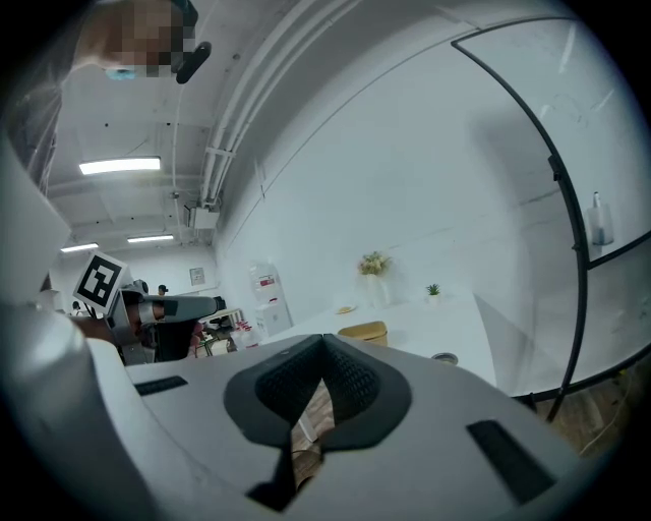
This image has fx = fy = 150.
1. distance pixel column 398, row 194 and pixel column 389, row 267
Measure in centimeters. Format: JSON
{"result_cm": 40}
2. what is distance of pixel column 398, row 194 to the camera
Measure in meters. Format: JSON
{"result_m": 0.74}
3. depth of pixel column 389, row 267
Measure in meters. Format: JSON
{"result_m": 0.83}
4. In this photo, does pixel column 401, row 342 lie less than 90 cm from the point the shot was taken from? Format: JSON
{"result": true}
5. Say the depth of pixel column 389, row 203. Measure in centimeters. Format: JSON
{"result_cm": 78}
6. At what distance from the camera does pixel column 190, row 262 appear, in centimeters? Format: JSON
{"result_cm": 420}
